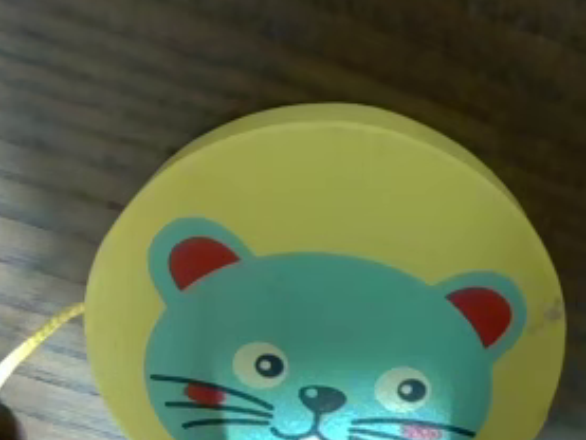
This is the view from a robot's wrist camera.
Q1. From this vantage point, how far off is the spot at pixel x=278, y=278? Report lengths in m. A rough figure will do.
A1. approx. 0.07 meters

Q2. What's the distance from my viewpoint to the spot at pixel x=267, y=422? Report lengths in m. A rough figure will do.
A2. approx. 0.07 meters

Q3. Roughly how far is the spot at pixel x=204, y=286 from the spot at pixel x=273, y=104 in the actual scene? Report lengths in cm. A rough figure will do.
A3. approx. 2 centimeters

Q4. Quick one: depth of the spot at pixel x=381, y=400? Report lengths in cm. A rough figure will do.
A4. approx. 7 centimeters

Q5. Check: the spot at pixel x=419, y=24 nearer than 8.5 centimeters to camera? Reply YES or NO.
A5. YES

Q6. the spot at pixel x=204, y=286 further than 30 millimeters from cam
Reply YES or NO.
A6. YES

